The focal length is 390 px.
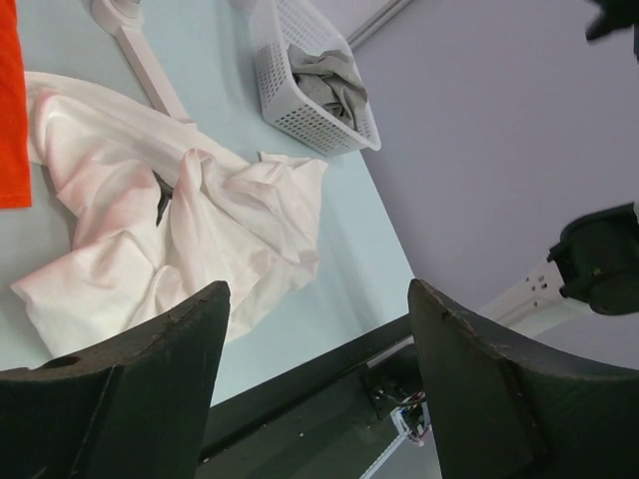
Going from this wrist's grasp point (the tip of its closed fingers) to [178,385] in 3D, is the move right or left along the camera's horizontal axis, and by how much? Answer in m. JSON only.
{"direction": "left", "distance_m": 0.034}

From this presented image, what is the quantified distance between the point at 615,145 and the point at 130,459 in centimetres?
88.0

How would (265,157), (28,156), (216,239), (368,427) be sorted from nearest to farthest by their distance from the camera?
(28,156)
(216,239)
(368,427)
(265,157)

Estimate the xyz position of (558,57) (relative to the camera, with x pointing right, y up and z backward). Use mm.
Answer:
(460, 361, -752)

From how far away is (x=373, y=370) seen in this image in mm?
605

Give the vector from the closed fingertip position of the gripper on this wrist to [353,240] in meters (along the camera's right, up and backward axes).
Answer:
(0.061, 0.021, -0.602)

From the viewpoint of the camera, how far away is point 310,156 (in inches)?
29.84

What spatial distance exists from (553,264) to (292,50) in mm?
537

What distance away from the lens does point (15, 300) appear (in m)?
0.301

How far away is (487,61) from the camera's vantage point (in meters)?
0.831

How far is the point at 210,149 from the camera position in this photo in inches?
20.60

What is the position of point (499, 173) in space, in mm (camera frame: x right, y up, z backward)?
(377, 148, -828)

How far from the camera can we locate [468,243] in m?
0.876

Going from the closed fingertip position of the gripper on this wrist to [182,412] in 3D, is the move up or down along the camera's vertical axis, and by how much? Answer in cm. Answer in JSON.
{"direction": "down", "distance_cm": 2.6}

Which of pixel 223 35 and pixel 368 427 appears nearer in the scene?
pixel 368 427

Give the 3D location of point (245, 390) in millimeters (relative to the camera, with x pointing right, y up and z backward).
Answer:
(-86, -163, -428)

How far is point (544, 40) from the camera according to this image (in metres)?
0.765

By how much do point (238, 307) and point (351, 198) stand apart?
17.40 inches

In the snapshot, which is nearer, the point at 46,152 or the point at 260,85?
the point at 46,152

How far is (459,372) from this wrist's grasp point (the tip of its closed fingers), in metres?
0.066

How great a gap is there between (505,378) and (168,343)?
72 mm

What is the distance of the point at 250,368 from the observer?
446 millimetres

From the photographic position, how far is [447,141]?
891 mm

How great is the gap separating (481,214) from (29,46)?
0.809 m

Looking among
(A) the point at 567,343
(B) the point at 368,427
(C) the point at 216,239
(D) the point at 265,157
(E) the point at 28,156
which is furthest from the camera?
(A) the point at 567,343

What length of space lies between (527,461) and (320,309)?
1.719 feet

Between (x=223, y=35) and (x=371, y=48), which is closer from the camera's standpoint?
(x=223, y=35)
